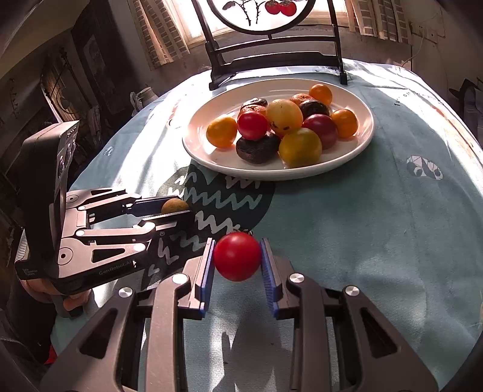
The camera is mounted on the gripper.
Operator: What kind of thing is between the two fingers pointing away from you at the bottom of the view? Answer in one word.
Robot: Fruit
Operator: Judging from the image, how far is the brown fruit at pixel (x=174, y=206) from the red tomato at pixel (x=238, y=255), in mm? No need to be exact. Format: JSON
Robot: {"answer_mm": 101}
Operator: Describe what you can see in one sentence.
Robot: A white dish of round red, orange, yellow and dark fruit sits on a table with a blue-green cloth, with a round red fruit between black gripper fingers in front and another black gripper at the left.
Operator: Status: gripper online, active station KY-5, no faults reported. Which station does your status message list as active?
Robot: Station KY-5
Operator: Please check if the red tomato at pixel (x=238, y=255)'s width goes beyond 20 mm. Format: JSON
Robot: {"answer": true}
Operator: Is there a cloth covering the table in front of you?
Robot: Yes, a cloth covers the table.
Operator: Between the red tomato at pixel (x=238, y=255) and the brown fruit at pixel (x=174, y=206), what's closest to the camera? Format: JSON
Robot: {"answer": "red tomato"}
